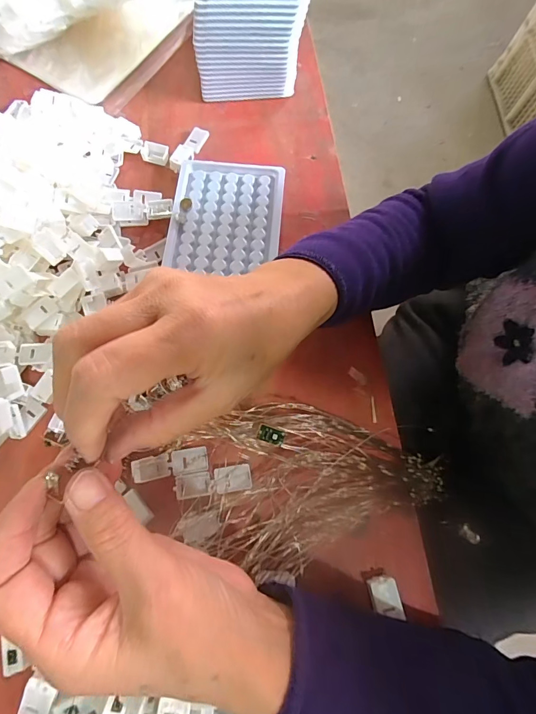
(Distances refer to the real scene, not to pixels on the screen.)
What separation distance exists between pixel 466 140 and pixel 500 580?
1.132 meters

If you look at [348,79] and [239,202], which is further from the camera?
[348,79]

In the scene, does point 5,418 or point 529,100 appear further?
point 529,100

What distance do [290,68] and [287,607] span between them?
1.430ft

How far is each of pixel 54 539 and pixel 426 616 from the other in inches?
9.79

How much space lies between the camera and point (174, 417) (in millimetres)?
171

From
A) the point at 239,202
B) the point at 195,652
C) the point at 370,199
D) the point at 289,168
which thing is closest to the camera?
the point at 195,652

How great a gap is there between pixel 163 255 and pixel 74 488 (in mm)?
229

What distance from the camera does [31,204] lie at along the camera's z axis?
26.2 centimetres

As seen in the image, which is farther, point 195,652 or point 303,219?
point 303,219

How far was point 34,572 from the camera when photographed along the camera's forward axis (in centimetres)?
15.8

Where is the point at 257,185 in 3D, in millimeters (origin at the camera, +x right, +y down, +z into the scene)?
(-11, -164, 341)

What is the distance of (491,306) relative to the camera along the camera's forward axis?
0.298m

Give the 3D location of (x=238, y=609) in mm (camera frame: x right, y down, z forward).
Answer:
(-15, 109, 182)

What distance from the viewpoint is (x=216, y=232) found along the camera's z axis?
0.325 metres

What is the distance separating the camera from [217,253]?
1.052 ft

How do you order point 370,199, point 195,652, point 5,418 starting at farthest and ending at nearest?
point 370,199 > point 5,418 > point 195,652

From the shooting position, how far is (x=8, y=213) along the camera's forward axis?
253 mm

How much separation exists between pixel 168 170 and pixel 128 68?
18.4 cm

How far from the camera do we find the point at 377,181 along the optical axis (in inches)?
39.87

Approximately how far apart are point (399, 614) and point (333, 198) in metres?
0.331

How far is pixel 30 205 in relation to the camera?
0.261 metres

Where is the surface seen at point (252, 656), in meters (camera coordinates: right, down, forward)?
(-0.008, 0.121, 0.173)
